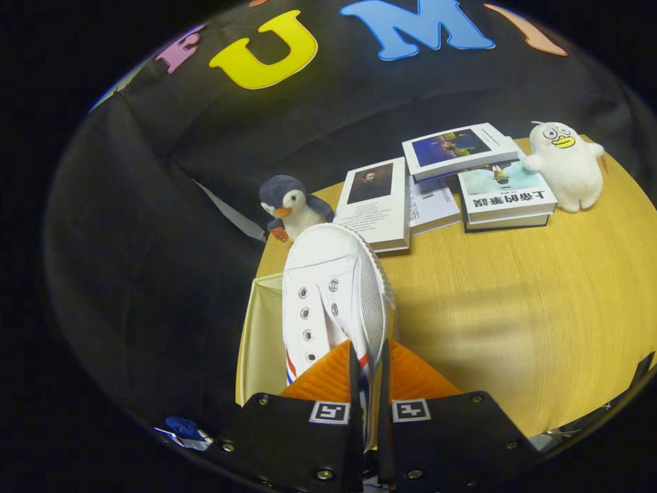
Operator: whether the wooden table at (x=542, y=301) is farther from the viewer than the white canvas shoe at (x=329, y=287)
Robot: yes
Operator: Can you estimate how far the spot at (x=439, y=348) is from the white canvas shoe at (x=329, y=287) (m)? Roughly is fine.
Robot: 0.27
Operator: State how much farther from the camera the spot at (x=233, y=226) is than the spot at (x=502, y=107). Report lengths in m. Roughly is fine.
Robot: 0.61
Operator: Depth reading at the grey penguin plush at (x=292, y=205) (m)? Roughly is fine.
Robot: 0.46
Operator: Checking: how far is the spot at (x=514, y=387) from my camera right now (m)? Roughly is fine.
Robot: 0.18
Operator: what is distance of the spot at (x=488, y=284) to the camera
Report lengths in m. Roughly is fine.
Robot: 0.30
